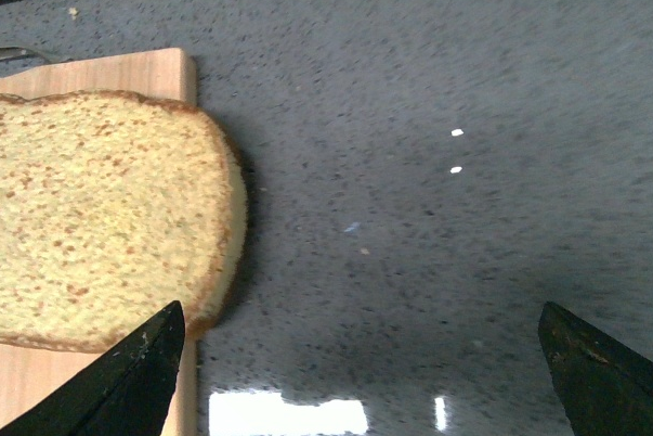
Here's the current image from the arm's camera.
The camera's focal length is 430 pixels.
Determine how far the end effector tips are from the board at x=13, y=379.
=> 16.9 centimetres
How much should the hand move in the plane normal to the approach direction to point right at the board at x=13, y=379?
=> 13.9 centimetres to the left, 8.2 centimetres down
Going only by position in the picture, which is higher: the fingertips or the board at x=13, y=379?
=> the fingertips
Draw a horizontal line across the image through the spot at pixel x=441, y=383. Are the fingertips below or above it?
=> above
